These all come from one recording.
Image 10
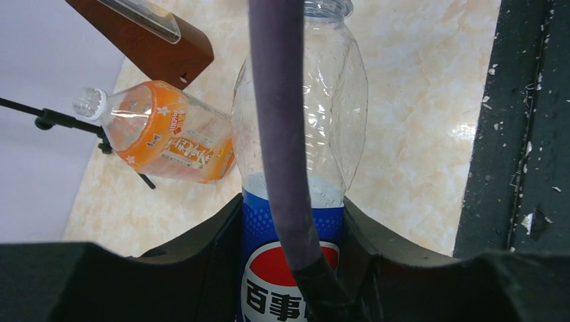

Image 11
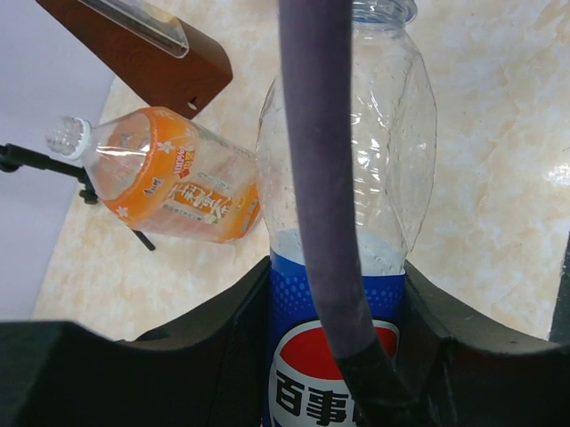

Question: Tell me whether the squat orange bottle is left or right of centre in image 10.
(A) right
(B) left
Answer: B

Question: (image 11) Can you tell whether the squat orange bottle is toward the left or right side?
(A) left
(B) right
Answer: A

